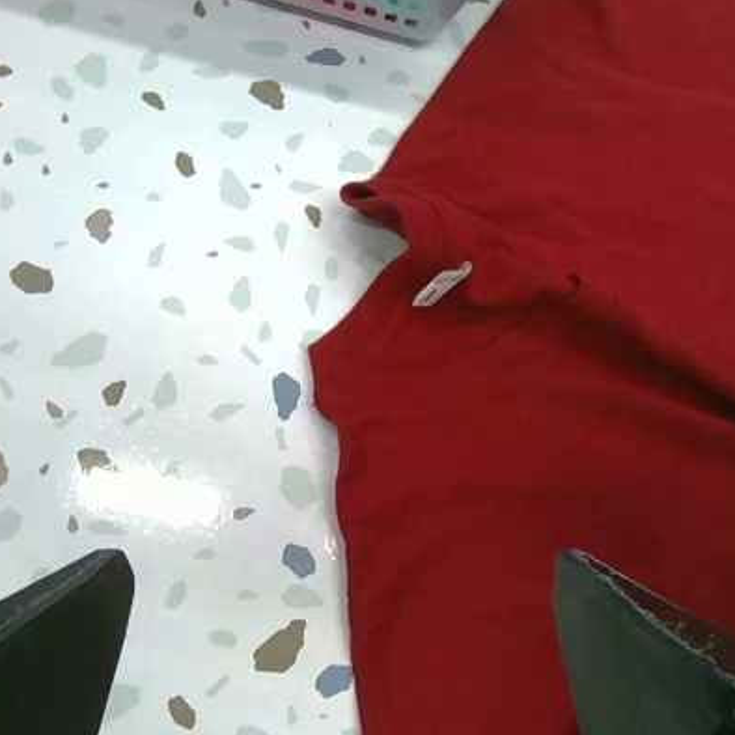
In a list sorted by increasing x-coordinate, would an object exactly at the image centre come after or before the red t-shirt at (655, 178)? before
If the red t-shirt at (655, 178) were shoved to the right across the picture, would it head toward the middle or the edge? the edge
